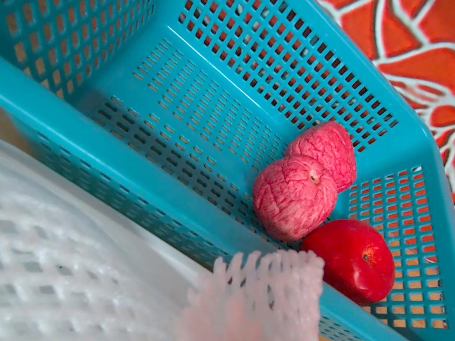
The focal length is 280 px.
Tell me how wide the bare pink apple at pixel (295, 195) is.
Answer: My estimate is 70 millimeters.
what depth is the bare pink apple at pixel (295, 195) at
Answer: The camera is 219 millimeters from the bare pink apple at pixel (295, 195).
Pick the farther one: the bare red apple at pixel (350, 245) or the teal basket at pixel (158, 75).
Answer: The teal basket is more distant.
